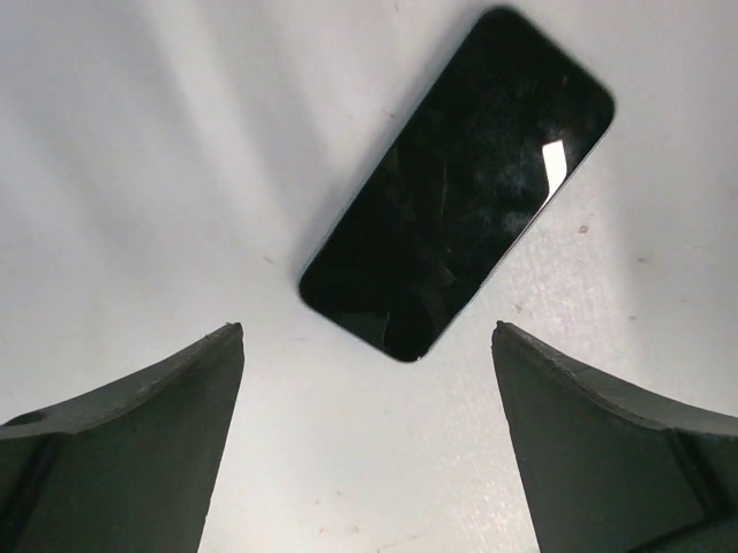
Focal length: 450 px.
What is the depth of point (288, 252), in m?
0.19
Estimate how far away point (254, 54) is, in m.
0.17
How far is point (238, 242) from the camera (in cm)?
19.1
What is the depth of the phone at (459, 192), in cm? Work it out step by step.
Physical span ≈ 14.1 cm
Edges: (359, 336), (559, 49)
Span in pixels = √((559 - 359)² + (336 - 49)²) = 350 px
Distance from the camera = focal length × physical span / span in pixels = 450 × 14.1 / 350 = 18.1 cm
